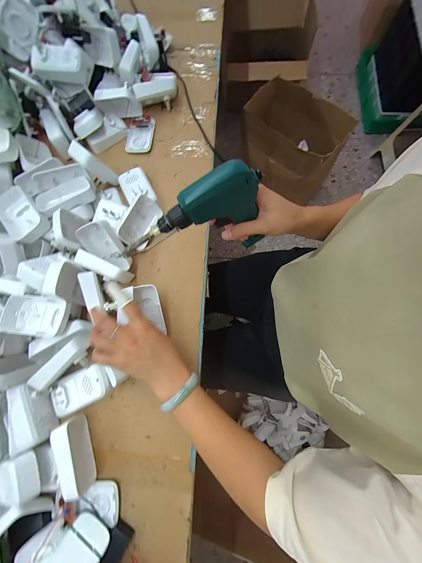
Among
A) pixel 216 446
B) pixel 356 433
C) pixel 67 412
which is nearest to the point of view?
pixel 356 433

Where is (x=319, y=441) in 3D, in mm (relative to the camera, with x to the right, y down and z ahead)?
(454, 673, 895)

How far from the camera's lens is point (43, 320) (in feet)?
1.124

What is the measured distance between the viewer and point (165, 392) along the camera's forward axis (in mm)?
286

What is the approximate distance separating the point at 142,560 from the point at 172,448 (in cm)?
14.5

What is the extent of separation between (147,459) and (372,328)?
0.368 metres

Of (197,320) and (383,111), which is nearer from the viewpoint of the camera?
(197,320)

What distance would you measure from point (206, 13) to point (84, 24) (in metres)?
0.321

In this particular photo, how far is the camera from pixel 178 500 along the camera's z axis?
0.317m

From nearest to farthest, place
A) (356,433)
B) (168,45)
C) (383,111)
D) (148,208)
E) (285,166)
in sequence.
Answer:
1. (356,433)
2. (148,208)
3. (168,45)
4. (285,166)
5. (383,111)

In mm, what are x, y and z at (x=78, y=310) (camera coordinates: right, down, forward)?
(-237, 52, 381)

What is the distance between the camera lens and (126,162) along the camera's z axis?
1.529 feet

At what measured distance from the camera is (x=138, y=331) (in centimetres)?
29.3

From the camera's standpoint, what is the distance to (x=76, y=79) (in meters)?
0.423

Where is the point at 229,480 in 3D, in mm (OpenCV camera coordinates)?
(23, 242, 260)

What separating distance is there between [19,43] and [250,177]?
1.910ft

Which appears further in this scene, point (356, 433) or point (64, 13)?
point (64, 13)

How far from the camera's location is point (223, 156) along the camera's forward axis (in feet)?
4.458

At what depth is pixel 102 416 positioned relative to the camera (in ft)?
1.154

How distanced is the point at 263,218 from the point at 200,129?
1.071ft

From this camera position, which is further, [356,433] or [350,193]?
[350,193]

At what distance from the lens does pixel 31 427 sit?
0.308 m

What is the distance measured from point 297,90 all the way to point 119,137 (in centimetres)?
95.2
